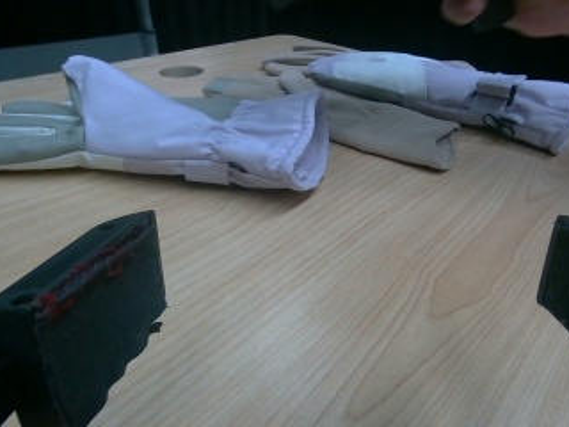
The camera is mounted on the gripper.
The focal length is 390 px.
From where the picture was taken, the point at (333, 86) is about 36.2 centimeters away.
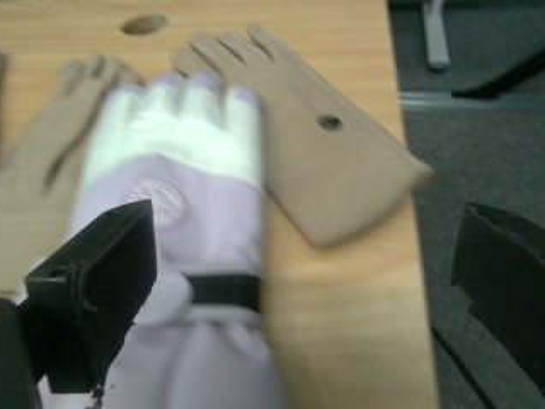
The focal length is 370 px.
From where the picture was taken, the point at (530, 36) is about 146.3 centimeters away.
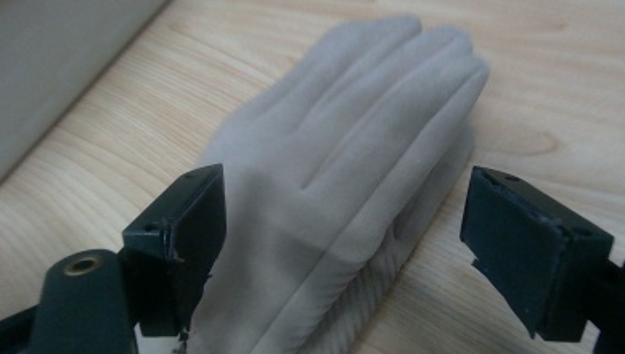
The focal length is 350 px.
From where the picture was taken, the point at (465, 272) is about 12.5 centimeters away.
